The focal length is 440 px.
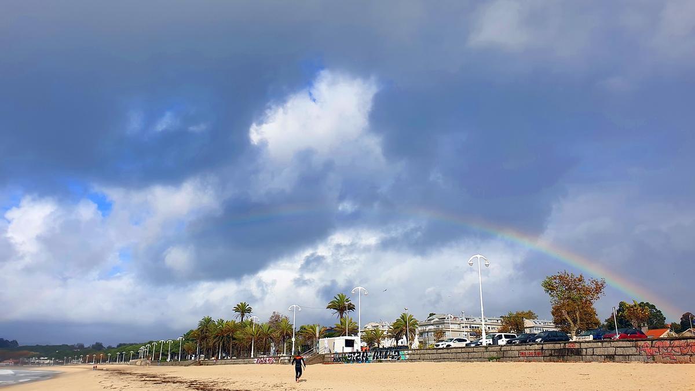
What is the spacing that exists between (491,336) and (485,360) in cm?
1493

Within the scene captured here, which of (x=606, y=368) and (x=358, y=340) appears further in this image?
(x=358, y=340)

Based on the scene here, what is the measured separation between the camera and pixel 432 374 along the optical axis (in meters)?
27.2

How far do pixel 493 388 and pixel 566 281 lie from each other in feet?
142

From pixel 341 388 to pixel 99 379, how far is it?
4481 centimetres

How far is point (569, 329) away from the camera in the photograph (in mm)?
74562

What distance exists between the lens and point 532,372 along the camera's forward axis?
2328cm

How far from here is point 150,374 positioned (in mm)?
58219

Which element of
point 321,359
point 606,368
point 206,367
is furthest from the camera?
point 206,367

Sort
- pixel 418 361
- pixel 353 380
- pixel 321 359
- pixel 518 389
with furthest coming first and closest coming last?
pixel 321 359 → pixel 418 361 → pixel 353 380 → pixel 518 389

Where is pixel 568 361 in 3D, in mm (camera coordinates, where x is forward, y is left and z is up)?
(26250, -13317, -9983)

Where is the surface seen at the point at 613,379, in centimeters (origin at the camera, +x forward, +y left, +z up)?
(1892, -1156, -800)

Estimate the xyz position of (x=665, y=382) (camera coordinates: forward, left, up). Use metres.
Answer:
(17.17, -12.55, -7.35)

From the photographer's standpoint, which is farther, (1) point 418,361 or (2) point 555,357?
(1) point 418,361

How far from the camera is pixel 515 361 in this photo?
96.7ft

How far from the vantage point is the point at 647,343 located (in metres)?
22.9

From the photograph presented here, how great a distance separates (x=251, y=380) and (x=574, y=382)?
22480mm

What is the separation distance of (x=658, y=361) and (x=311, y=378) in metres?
21.0

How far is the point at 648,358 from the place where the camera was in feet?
74.4

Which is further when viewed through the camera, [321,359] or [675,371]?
[321,359]

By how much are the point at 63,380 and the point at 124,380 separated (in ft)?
61.8

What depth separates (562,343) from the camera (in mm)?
27250

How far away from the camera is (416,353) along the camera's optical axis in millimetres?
38406
